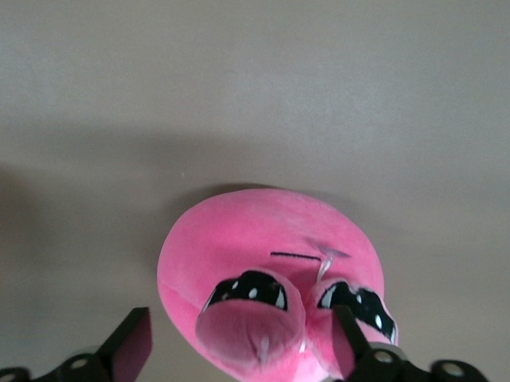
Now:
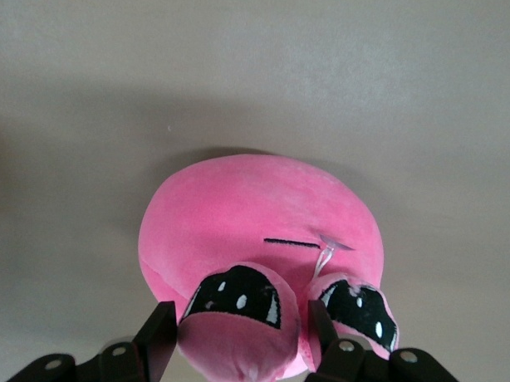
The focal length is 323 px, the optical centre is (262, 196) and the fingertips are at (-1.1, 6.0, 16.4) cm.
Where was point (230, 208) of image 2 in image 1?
[240, 227]
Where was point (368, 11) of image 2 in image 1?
[355, 69]
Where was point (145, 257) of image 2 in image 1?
[164, 279]
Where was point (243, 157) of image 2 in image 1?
[251, 190]
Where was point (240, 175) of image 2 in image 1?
[248, 202]
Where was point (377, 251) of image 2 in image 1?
[374, 266]
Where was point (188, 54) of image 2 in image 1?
[199, 109]
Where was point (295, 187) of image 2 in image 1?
[296, 211]
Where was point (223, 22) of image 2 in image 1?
[230, 83]
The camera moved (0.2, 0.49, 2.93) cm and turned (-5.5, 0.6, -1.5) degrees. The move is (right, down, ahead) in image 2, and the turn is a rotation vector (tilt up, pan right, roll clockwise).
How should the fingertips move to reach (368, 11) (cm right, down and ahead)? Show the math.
Same point in image 1: (355, 69)
Lens distortion: small
With the camera's turn undone = (355, 69) rotated by (5.5, -0.6, 1.5) degrees = (359, 35)
Disparity in y = 35 − 11 = 24 px
Pixels from centre = 35 − 196 = -161 px
Depth = (focal length × move down − pixels from centre × move ahead) ÷ disparity = (323 × 0.49 − (-161) × 2.93) ÷ 24 = (158.27 − (-471.73)) ÷ 24 = 630 ÷ 24 = 26.2 cm
Right of the camera ≈ 8.7 cm
Down from the camera ≈ -15.2 cm
Offset = (right, down, depth) − fingertips = (8.7, -15.2, 26.2) − (-1.1, 6.0, 16.4) = (9.8, -21.2, 9.8) cm
Would the fingertips close on that exact spot? no
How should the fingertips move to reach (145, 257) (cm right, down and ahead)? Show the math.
Same point in image 1: (164, 279)
Lens distortion: small
With the camera's turn undone = (164, 279) rotated by (5.5, -0.6, 1.5) degrees = (161, 244)
Disparity in x = 161 − 145 = 16 px
Pixels from centre = 161 − 262 = -101 px
Depth = (focal length × move right − pixels from centre × move ahead) ÷ disparity = (323 × 0.2 − (-101) × 2.93) ÷ 16 = (64.6 − (-295.93)) ÷ 16 = 360.53 ÷ 16 = 22.5 cm
Right of the camera = (x − centre x) × depth ÷ focal length = (145 − 262) × 22.5 ÷ 323 = -8.2 cm
Down from the camera = (y − centre y) × depth ÷ focal length = (257 − 196) × 22.5 ÷ 323 = 4.2 cm
Offset = (right, down, depth) − fingertips = (-8.2, 4.2, 22.5) − (-1.1, 6.0, 16.4) = (-7.1, -1.8, 6.1) cm
Would the fingertips close on that exact spot? no
